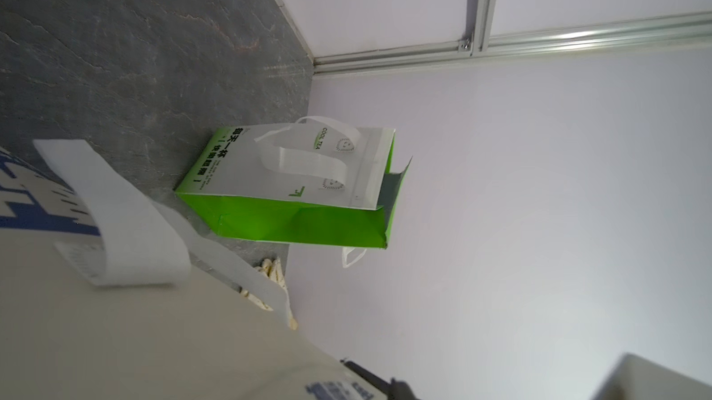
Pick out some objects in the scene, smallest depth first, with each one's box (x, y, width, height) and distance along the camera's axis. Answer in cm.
- white paper bag: [183, 117, 211, 93], 31.4 cm
- green and white bag: [176, 117, 230, 131], 33.7 cm
- beige bundled object: [241, 258, 56, 72], 61.6 cm

